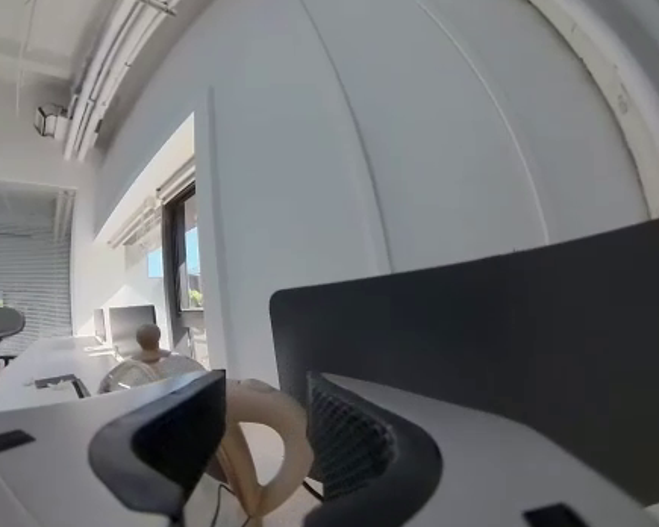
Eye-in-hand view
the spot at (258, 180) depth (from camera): 57.7 cm
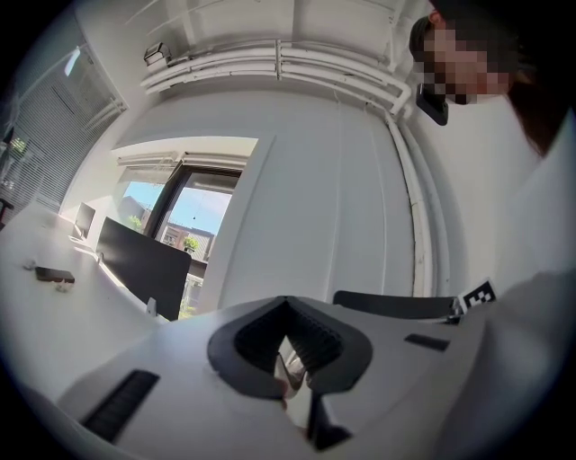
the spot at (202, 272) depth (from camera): 76.6 cm
